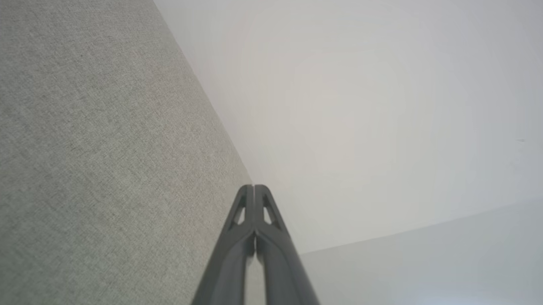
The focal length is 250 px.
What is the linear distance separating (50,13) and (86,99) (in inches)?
2.90

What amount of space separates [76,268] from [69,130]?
0.291 ft

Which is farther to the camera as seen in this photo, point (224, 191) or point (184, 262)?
point (224, 191)

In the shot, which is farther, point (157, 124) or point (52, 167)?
point (157, 124)

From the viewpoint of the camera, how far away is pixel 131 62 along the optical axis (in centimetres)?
24.1

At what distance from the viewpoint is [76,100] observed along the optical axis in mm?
168

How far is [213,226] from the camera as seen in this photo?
10.57 inches

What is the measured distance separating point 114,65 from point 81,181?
11.9cm

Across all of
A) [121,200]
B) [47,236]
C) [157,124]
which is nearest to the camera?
[47,236]

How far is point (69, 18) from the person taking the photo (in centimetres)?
18.8

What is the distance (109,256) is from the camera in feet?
0.510

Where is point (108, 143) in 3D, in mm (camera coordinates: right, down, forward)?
(-126, -7, 180)

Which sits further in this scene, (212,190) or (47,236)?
(212,190)

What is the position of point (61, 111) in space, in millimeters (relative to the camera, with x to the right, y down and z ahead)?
(-142, -28, 155)

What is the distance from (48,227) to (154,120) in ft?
0.437

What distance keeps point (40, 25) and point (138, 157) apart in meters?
0.118

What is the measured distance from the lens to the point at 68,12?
189 mm

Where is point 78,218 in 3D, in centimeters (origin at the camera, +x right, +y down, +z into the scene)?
(-12.1, 4.1, 14.5)

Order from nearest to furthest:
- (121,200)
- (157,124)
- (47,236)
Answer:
(47,236) < (121,200) < (157,124)

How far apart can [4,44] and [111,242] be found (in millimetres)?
142

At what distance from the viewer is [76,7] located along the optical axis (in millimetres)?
200

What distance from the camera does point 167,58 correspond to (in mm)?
317

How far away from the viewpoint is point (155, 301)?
0.576 feet
